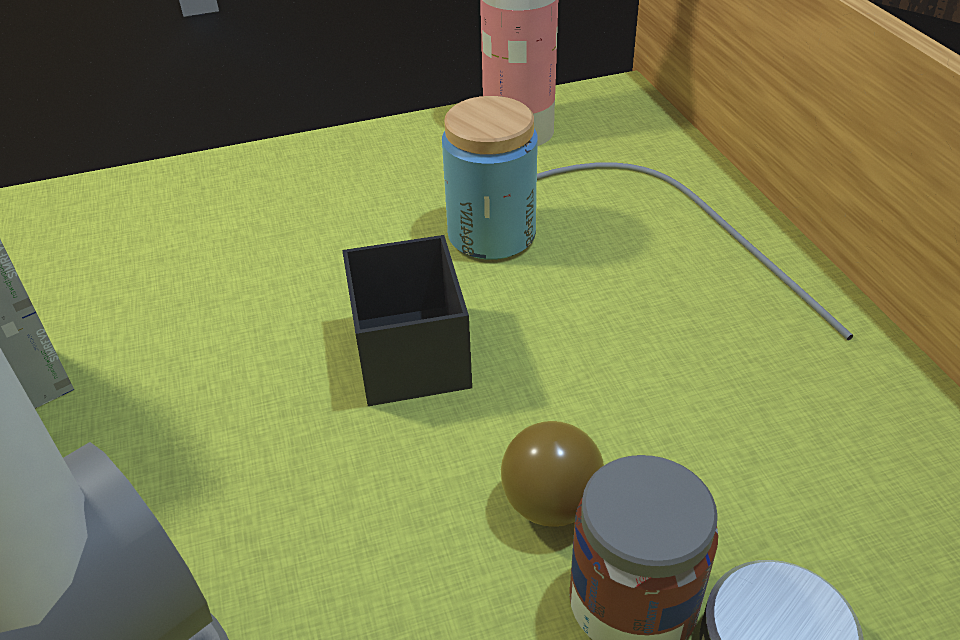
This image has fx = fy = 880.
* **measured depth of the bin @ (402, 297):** 28 inches
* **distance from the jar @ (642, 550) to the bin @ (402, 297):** 13 inches
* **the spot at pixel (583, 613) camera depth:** 20 inches
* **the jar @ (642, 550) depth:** 18 inches
